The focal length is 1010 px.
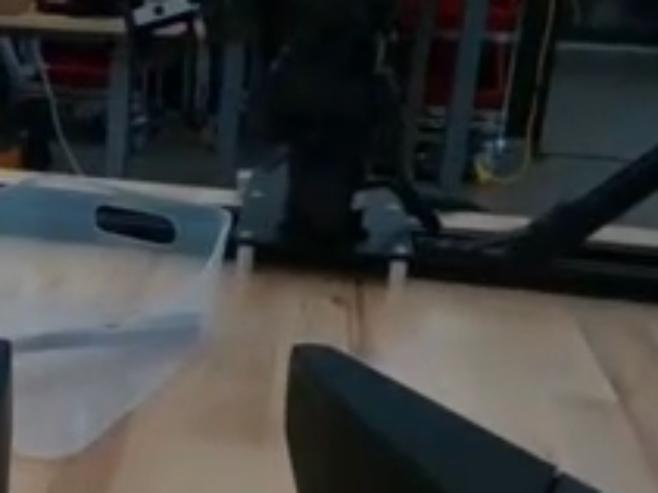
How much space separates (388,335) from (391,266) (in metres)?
0.100

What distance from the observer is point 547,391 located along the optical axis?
1.997 feet

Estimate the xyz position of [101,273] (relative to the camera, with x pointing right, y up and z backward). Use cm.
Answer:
(-15.9, -1.9, -69.4)

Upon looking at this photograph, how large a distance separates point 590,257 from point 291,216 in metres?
0.216

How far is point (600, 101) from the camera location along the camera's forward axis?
497.8cm

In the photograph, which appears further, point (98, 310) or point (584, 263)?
point (584, 263)

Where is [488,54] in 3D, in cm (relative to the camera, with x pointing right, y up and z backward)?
(52.0, 66.4, -370.9)

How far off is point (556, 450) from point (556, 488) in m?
0.483

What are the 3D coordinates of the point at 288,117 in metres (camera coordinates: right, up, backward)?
(-0.031, 0.091, -0.724)

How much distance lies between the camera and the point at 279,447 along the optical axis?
1.662 ft

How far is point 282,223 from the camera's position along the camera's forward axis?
766 millimetres

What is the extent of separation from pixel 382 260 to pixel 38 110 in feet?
7.933

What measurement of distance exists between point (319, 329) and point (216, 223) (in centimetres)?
15.1

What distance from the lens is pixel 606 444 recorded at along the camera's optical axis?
0.562 metres

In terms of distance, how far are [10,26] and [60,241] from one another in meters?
1.921

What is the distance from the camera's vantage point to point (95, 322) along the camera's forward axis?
2.025 ft

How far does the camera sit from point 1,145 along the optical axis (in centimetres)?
262.4

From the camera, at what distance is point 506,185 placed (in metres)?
3.656

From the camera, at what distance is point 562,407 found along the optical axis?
594mm
